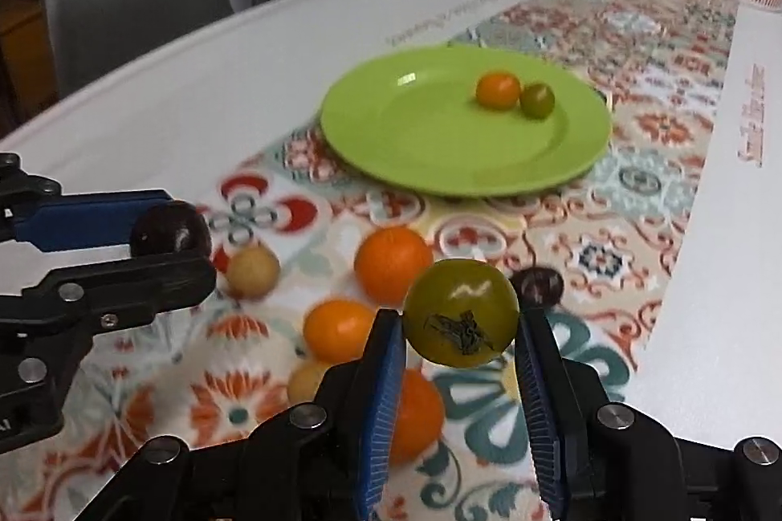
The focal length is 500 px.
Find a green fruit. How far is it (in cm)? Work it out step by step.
Position in the image: (459, 308)
Opposite edges: (404, 303), (517, 323)
Apparent size = √((517 - 404)² + (323 - 303)²) = 115 px
Actual size ≈ 2.7 cm
Distance from the camera = focal length × actual size / apparent size = 500 × 2.7 / 115 = 11.7 cm
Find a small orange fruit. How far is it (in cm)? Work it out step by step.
Position in the image: (393, 258)
Opposite edges: (367, 293), (413, 231)
Apparent size = √((413 - 367)² + (293 - 231)²) = 77 px
Actual size ≈ 3.8 cm
Distance from the camera = focal length × actual size / apparent size = 500 × 3.8 / 77 = 24.7 cm
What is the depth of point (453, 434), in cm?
19.2
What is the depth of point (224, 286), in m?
0.247
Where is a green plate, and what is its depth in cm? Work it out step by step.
Position in the image: (405, 120)
Opposite edges: (320, 120), (610, 120)
Apparent size = 610 - 320 = 290 px
Actual size ≈ 21.5 cm
Distance from the camera = focal length × actual size / apparent size = 500 × 21.5 / 290 = 37.1 cm
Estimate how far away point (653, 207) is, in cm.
31.5
